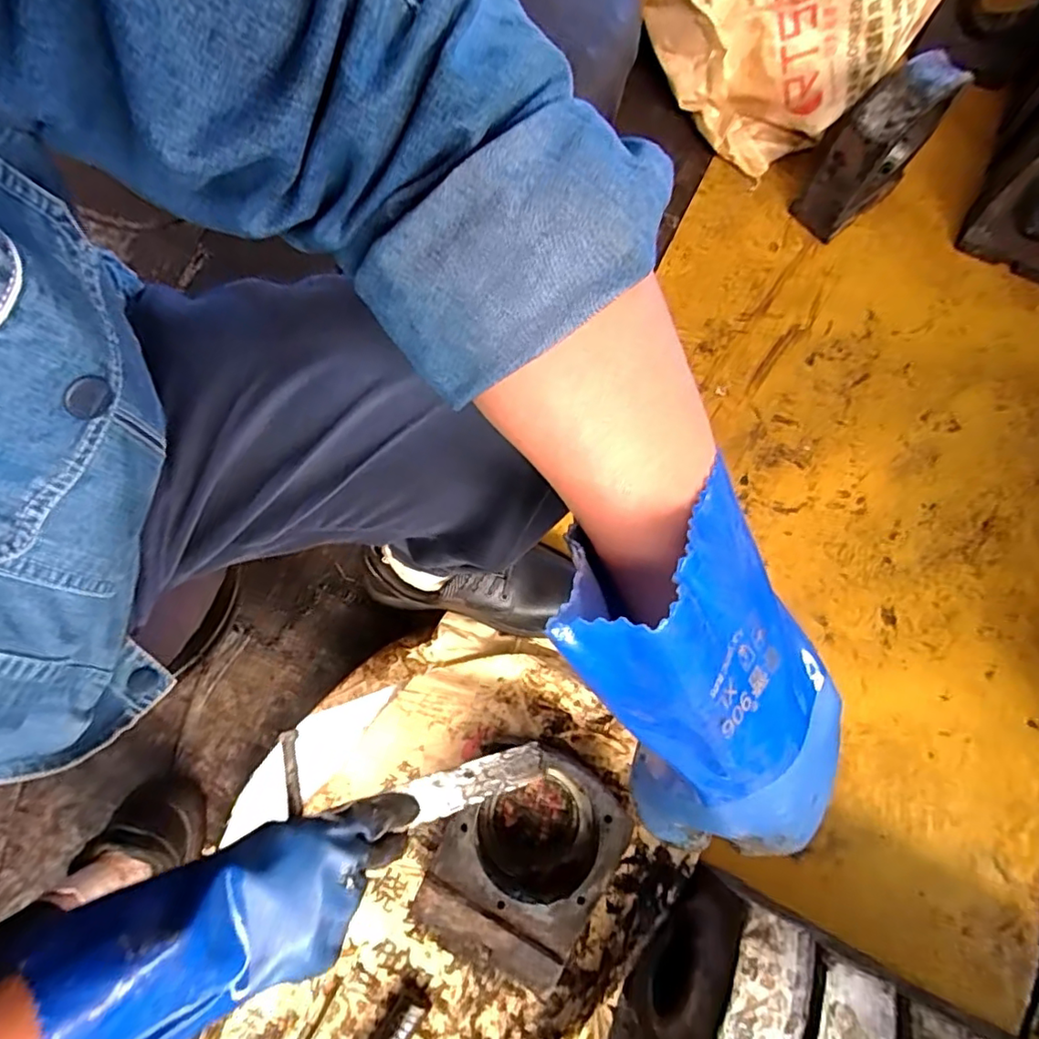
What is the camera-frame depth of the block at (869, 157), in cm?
73.7
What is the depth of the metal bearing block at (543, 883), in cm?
58.1
